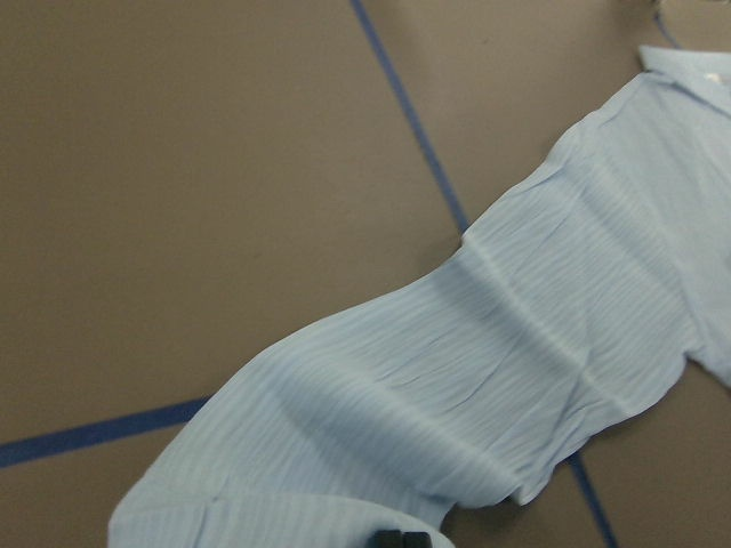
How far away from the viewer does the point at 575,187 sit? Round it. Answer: approx. 17 inches
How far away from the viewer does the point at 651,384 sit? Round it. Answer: approx. 13 inches
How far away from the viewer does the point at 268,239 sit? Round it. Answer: approx. 12 inches
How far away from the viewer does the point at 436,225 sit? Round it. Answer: approx. 14 inches
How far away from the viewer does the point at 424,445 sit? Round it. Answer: approx. 10 inches
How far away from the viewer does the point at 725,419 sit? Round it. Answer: approx. 13 inches
